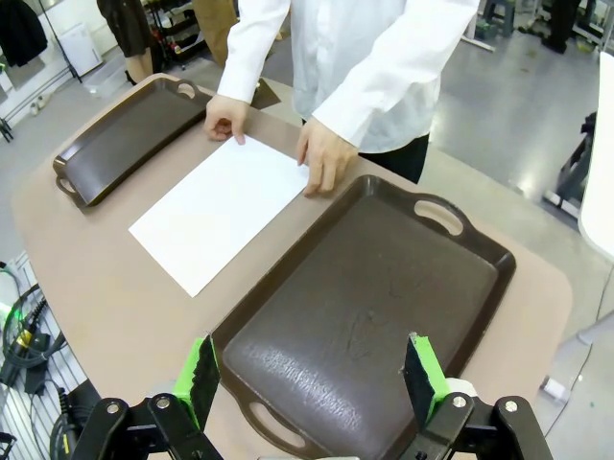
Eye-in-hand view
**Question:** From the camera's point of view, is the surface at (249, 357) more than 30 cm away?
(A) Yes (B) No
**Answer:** (A)

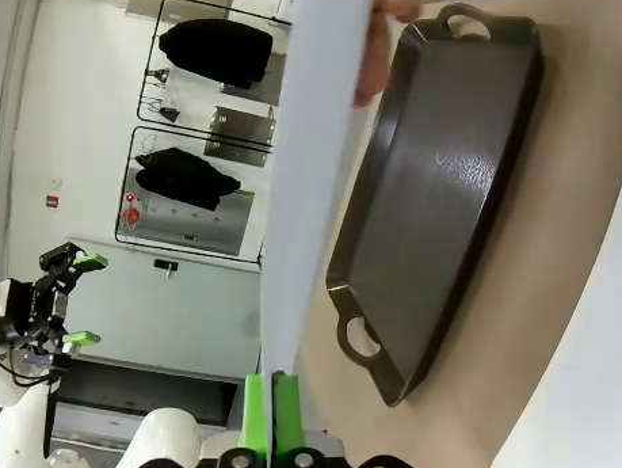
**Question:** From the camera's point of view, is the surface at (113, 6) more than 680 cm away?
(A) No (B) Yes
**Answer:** (A)

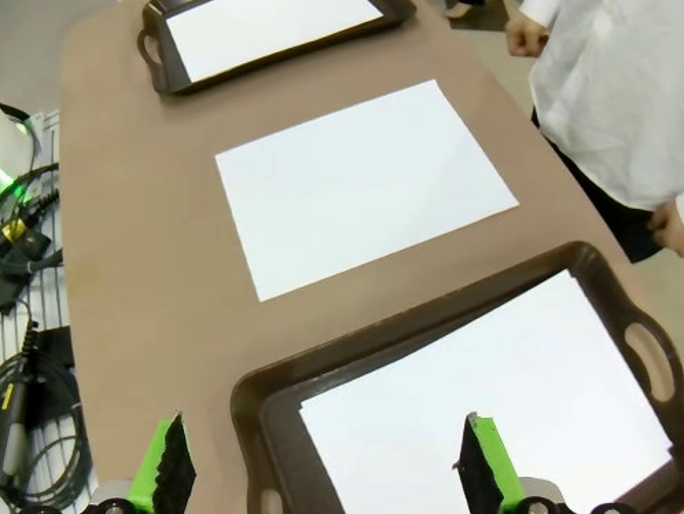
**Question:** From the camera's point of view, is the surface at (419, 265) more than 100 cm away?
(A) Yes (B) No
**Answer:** (B)

